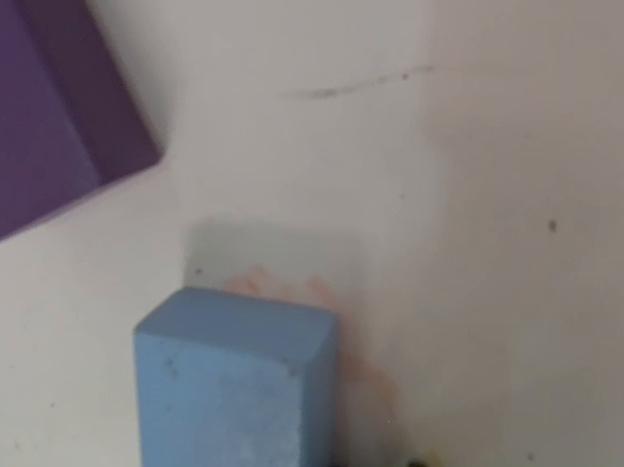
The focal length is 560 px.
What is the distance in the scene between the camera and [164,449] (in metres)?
0.09

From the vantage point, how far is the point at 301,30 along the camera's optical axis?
3.09 inches

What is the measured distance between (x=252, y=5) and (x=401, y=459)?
72 mm

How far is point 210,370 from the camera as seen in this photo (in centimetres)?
8.6

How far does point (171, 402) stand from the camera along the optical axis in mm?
90

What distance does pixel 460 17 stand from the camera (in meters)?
0.07

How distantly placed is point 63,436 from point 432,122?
94 mm

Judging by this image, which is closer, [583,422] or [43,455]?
[583,422]

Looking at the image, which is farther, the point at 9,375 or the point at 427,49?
the point at 9,375

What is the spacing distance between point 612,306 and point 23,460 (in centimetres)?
11.7

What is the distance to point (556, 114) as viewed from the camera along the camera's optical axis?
0.07 meters

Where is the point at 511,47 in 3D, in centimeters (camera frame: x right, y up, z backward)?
(2.7, 2.3, -7.0)

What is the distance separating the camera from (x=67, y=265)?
0.11 m

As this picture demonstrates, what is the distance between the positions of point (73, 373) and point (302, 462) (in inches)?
2.09

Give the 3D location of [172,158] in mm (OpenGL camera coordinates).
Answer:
(-22, 12, -92)

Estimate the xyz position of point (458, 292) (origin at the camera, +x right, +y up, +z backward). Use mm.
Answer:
(23, -8, -84)

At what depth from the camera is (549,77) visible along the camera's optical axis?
2.76 inches

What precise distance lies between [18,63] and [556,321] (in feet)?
0.27

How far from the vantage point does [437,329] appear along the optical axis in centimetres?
8.7

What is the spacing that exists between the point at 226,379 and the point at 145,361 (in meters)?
0.01

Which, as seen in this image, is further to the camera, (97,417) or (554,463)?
(97,417)
